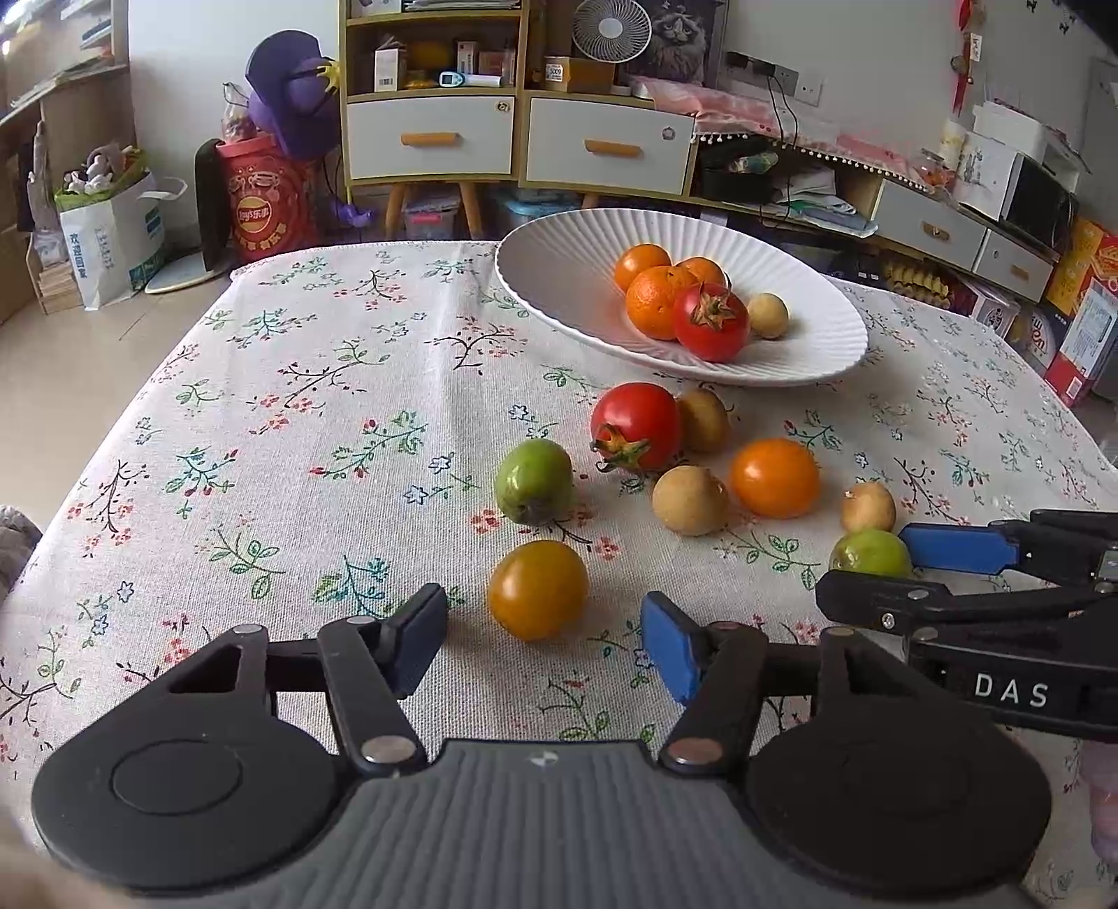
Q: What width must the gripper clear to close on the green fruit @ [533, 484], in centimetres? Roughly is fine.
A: About 3 centimetres across.
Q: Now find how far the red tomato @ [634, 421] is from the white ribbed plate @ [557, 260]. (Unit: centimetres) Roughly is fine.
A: Roughly 15 centimetres.
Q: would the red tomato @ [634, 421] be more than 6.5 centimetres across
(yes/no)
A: no
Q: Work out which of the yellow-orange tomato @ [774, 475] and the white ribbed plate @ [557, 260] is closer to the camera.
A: The yellow-orange tomato is closer.
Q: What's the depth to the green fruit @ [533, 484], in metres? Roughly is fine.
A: Maybe 0.18 metres.
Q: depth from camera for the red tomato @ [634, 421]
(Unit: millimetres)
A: Approximately 195 millimetres.
